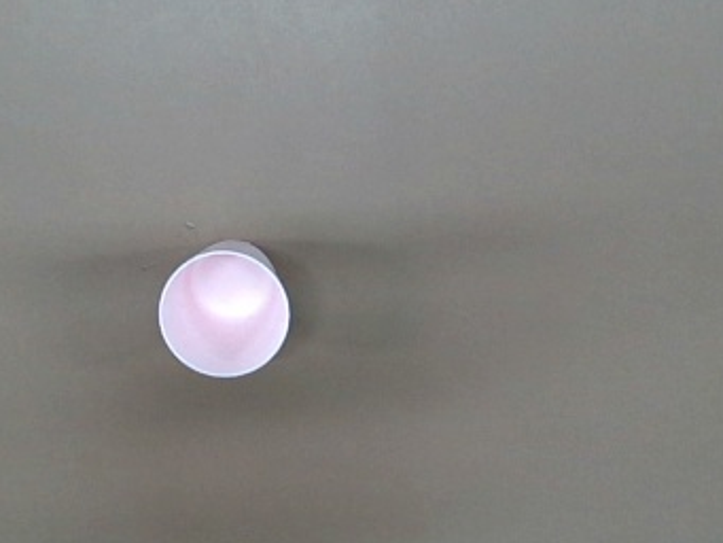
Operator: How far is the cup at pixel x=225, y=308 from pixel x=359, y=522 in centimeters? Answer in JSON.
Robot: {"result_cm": 19.5}
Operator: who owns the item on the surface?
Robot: Can't tell from a photo
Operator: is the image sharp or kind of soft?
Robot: A bit soft and grainy
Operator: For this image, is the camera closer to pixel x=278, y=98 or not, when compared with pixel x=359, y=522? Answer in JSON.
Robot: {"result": true}
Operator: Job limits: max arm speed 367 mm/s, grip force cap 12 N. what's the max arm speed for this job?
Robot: 367 mm/s
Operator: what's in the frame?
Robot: A single cup with a pale pink interior and a white rim, seen from above on a plain grey-brown surface.
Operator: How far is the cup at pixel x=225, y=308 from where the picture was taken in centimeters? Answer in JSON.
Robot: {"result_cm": 54.0}
